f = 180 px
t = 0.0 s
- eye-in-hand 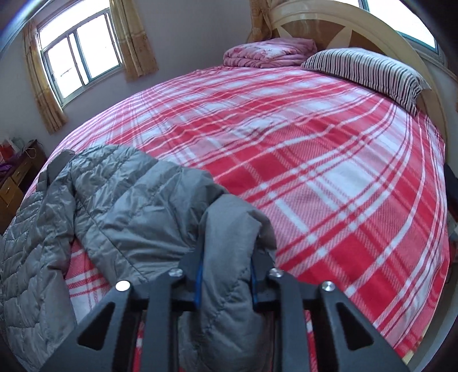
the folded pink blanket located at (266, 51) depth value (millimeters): 691
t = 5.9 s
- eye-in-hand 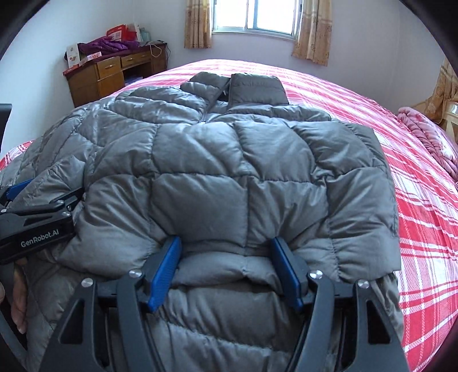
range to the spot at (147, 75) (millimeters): 1531
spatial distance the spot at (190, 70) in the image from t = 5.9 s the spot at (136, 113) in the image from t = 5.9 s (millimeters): 534
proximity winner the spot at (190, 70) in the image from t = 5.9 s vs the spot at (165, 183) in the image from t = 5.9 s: spot at (165, 183) in the image from t = 5.9 s
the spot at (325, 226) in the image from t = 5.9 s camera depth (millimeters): 101
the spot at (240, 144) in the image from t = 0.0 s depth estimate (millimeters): 226
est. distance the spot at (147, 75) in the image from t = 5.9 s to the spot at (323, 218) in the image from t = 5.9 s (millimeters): 2203
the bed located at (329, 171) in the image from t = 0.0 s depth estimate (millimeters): 161
